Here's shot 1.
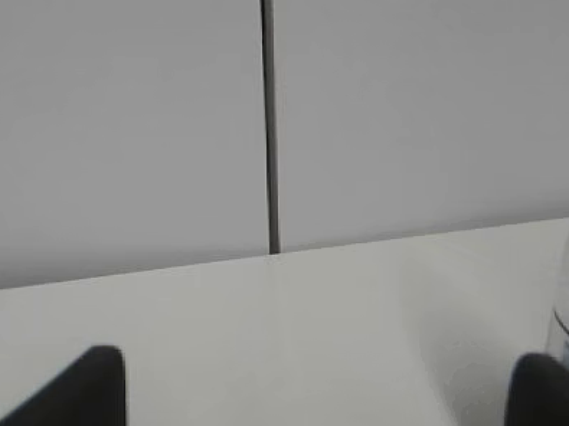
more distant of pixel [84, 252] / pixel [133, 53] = pixel [84, 252]
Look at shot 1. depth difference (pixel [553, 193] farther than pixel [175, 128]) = 3.9in
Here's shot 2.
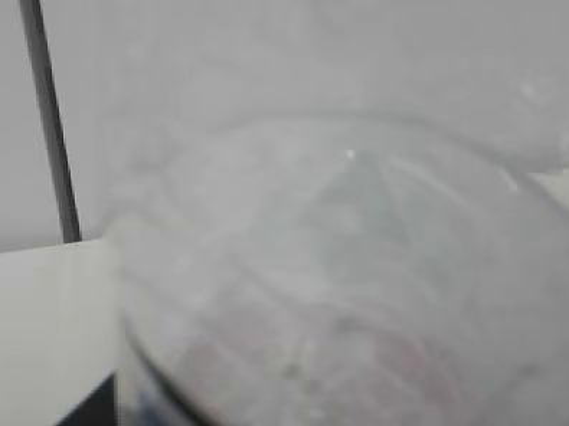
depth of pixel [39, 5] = 11.9in
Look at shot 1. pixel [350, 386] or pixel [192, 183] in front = pixel [350, 386]
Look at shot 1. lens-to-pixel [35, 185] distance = 20.7in
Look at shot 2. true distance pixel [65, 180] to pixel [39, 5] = 3.5in
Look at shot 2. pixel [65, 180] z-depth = 14.0in
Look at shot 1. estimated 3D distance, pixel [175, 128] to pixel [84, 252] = 5.0in
